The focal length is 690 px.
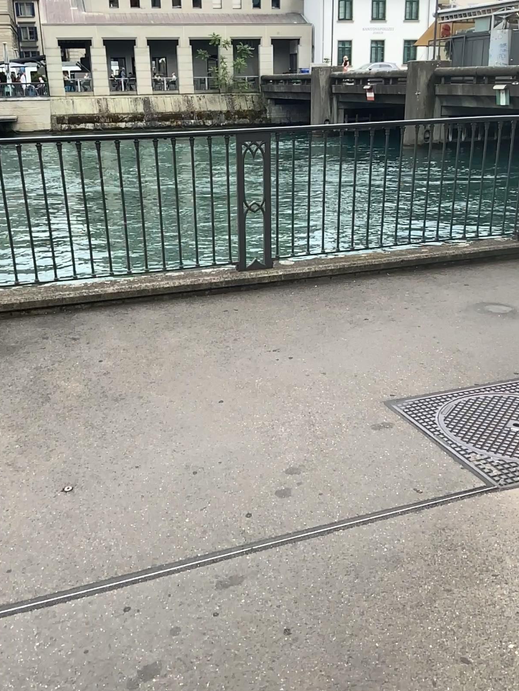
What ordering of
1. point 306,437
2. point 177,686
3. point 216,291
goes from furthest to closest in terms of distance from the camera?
point 216,291 > point 306,437 > point 177,686

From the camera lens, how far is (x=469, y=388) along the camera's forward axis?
10.8ft

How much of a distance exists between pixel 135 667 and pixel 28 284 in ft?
11.3

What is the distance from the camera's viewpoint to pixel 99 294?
476 cm

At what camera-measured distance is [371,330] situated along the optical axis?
406cm

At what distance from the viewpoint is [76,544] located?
2.30 metres

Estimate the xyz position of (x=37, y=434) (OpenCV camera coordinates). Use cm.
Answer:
(-96, 38, 301)

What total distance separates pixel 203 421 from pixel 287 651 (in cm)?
137

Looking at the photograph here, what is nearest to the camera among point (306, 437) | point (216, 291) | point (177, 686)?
point (177, 686)

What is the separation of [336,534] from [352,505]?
179 millimetres

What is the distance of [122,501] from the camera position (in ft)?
8.25

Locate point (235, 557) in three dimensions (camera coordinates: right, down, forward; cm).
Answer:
(-8, 67, 221)

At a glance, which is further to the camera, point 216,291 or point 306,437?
point 216,291

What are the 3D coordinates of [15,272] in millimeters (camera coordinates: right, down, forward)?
(-1707, -514, 4800)

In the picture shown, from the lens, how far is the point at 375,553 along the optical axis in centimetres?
220

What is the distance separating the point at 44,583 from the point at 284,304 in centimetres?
273

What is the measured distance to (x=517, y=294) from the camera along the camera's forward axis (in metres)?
4.69

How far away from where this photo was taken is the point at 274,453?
2.82 metres

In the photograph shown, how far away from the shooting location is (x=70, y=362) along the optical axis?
3.73 metres

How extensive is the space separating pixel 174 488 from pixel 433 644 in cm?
110

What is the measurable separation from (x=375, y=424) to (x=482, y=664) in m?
1.31

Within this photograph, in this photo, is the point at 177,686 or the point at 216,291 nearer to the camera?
the point at 177,686
